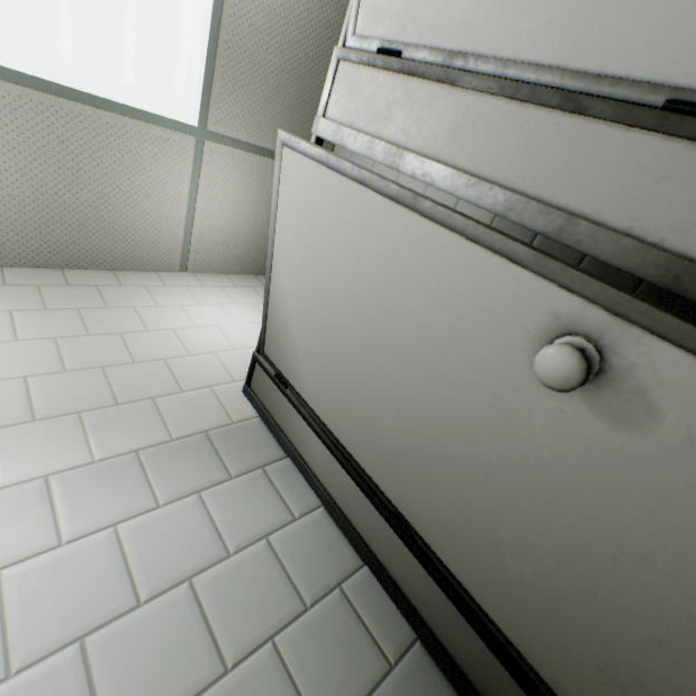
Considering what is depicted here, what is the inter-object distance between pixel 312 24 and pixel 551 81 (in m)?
2.14

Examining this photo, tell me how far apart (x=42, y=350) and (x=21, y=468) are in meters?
0.62

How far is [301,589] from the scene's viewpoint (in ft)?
3.62

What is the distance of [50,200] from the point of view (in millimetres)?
1864

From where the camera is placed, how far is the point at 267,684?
0.90 m

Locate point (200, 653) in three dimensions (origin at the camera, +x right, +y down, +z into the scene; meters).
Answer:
(-0.37, 0.76, 0.90)

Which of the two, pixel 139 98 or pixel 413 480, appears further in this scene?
pixel 139 98

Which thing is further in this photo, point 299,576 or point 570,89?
point 299,576

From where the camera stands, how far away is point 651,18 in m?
0.56

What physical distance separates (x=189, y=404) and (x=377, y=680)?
116 centimetres

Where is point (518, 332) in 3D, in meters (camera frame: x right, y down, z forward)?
(0.31, -0.03, 0.65)

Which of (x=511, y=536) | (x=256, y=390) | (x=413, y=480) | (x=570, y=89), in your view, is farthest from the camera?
(x=256, y=390)

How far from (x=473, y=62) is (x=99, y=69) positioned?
1856 mm

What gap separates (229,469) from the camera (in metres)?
1.36

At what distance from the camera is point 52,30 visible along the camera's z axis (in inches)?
60.6

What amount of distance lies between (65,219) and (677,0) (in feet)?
8.13

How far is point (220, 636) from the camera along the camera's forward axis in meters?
0.94

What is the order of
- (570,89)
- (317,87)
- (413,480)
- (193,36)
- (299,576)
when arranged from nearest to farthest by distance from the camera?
(570,89) < (413,480) < (299,576) < (193,36) < (317,87)

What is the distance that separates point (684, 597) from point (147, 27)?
8.83 ft

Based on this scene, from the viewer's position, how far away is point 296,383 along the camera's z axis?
136 centimetres

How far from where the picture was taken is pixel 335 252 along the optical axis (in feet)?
3.25

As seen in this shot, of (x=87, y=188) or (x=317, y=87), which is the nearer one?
(x=87, y=188)

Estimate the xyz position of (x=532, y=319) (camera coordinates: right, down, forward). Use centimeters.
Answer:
(32, -5, 63)
